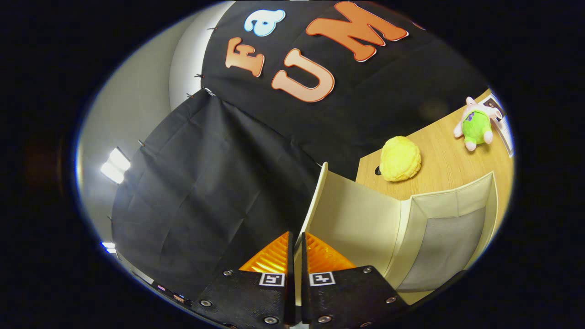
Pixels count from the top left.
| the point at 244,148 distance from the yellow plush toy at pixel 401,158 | 79 centimetres |
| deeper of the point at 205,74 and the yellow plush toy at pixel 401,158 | the point at 205,74 |
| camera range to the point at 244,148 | 84 centimetres |
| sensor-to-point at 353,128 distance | 71 centimetres |
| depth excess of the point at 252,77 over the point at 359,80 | 19 centimetres |
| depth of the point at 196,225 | 63 centimetres |
